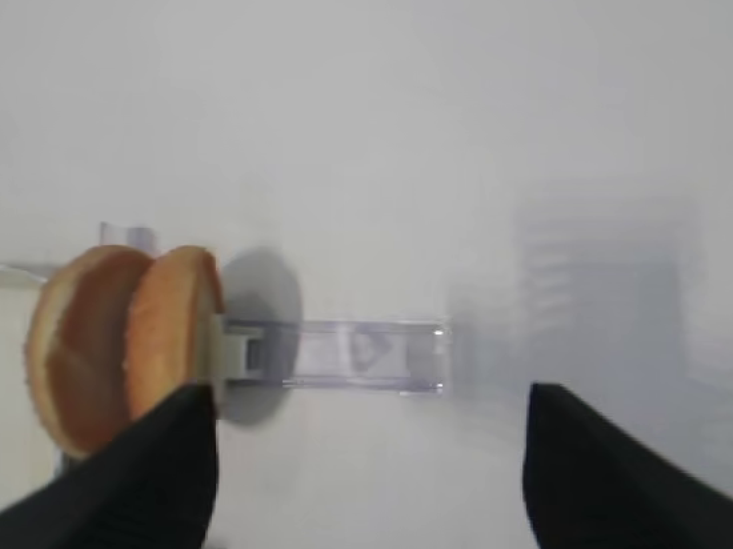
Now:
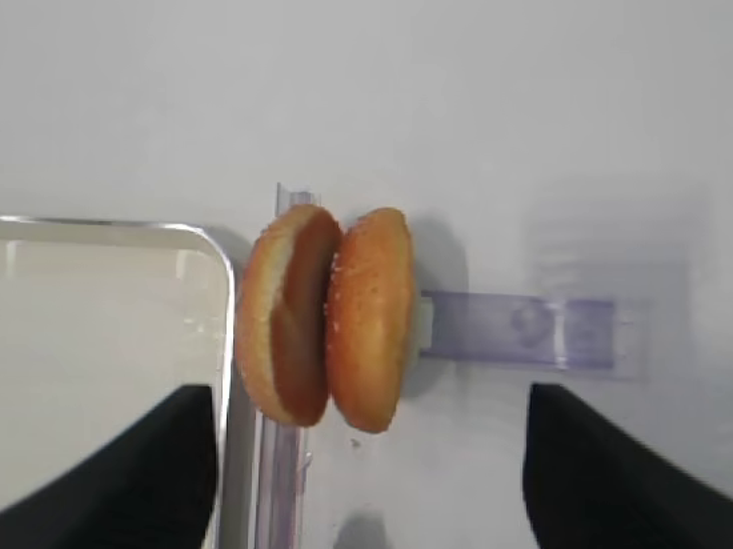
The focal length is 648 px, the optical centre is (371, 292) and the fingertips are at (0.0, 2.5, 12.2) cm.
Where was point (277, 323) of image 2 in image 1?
[58, 365]
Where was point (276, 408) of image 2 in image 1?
[69, 447]
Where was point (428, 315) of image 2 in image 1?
[238, 346]
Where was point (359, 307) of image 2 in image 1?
[138, 345]
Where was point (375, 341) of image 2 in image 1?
[155, 378]
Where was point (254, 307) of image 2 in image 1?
[35, 352]
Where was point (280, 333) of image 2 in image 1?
[64, 375]
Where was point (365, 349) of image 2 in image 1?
[147, 386]
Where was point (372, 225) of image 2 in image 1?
[161, 265]
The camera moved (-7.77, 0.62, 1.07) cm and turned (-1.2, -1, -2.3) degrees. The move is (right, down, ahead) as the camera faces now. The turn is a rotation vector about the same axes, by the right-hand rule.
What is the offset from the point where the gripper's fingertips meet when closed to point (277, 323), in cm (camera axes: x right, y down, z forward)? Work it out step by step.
Match in image 1: (58, 365)
Lens distortion: small
Corrected for the turn = (58, 365) rotated by (1.2, 1, 2.3) degrees = (70, 338)
Parallax in x = 70 - 277 = -207 px
Pixels from centre = 70 - 371 = -301 px
Depth = (focal length × move right - pixels from centre × move ahead) / parallax = (648 × (-7.77) - (-301) × 1.07) / (-207) = (-5034.96 - (-322.07)) / (-207) = -4712.89 / (-207) = 22.8 cm
Right of the camera = (x - centre x) × depth / focal length = (277 - 371) × 22.8 / 648 = -3.3 cm
Down from the camera = (y - centre y) × depth / focal length = (323 - 292) × 22.8 / 648 = 1.1 cm
Offset = (right, down, depth) - fingertips = (-3.3, 1.1, 22.8) - (0.0, 2.5, 12.2) = (-3.3, -1.4, 10.6) cm
If I closed now, would that point be between the fingertips? no
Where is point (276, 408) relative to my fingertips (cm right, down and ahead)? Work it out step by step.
Match in image 1: (69, 447)
Lens distortion: small
Corrected for the turn = (69, 447) rotated by (1.2, 1, 2.3) degrees = (78, 420)
Parallax in x = 78 - 276 = -198 px
Pixels from centre = 78 - 371 = -293 px
Depth = (focal length × move right - pixels from centre × move ahead) / parallax = (648 × (-7.77) - (-293) × 1.07) / (-198) = (-5034.96 - (-313.51)) / (-198) = -4721.45 / (-198) = 23.8 cm
Right of the camera = (x - centre x) × depth / focal length = (276 - 371) × 23.8 / 648 = -3.5 cm
Down from the camera = (y - centre y) × depth / focal length = (408 - 292) × 23.8 / 648 = 4.3 cm
Offset = (right, down, depth) - fingertips = (-3.5, 4.3, 23.8) - (0.0, 2.5, 12.2) = (-3.5, 1.8, 11.6) cm
If I closed now, would that point be between the fingertips? no
